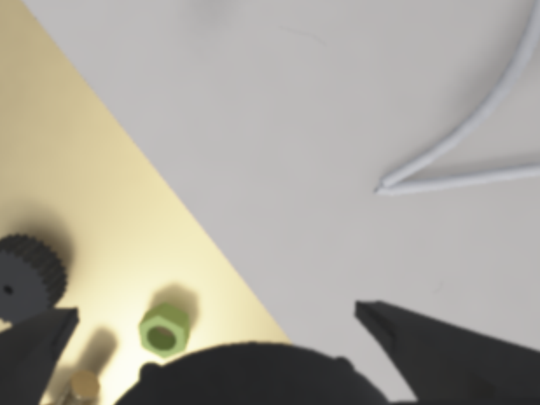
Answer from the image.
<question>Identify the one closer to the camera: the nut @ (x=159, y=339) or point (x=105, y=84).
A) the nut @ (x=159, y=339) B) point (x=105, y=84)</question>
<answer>B</answer>
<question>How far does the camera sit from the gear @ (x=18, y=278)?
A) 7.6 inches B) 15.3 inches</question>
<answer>A</answer>
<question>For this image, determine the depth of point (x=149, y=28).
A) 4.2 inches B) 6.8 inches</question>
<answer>B</answer>
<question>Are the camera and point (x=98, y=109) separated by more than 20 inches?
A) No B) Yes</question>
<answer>A</answer>
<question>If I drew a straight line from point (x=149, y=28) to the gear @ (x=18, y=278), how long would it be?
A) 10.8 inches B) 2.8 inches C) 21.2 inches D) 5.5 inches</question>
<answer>D</answer>
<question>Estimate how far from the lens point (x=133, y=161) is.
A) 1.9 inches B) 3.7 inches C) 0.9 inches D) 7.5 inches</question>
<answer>D</answer>
